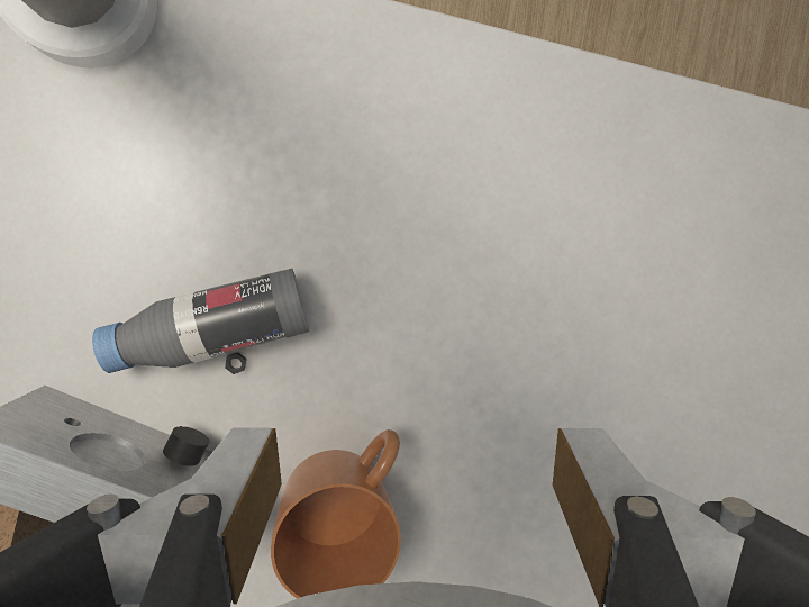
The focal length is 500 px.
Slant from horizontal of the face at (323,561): 86 deg
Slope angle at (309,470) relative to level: 86 deg
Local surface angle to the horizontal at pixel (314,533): 0 deg
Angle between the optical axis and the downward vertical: 11 deg
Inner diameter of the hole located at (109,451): 0.042 metres
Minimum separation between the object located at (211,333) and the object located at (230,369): 0.008 metres
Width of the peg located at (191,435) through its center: 0.025 metres
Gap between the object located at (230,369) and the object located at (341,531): 0.080 metres
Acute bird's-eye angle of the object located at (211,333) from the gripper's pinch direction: 13 deg
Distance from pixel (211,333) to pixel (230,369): 0.049 metres
